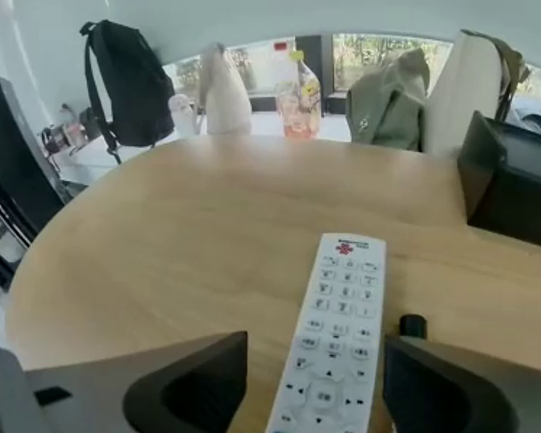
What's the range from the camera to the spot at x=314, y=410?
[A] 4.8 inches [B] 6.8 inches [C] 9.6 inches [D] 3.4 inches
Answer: [D] 3.4 inches
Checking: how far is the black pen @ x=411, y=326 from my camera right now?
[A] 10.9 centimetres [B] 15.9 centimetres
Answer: [A] 10.9 centimetres
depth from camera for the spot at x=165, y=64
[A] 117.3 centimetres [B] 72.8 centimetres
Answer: [B] 72.8 centimetres
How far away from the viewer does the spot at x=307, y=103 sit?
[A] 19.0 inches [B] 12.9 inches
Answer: [A] 19.0 inches
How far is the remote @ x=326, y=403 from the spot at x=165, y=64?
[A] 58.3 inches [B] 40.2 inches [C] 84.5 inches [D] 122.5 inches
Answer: [B] 40.2 inches
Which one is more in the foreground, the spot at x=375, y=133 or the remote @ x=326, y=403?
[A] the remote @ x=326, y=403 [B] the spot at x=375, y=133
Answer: [A] the remote @ x=326, y=403
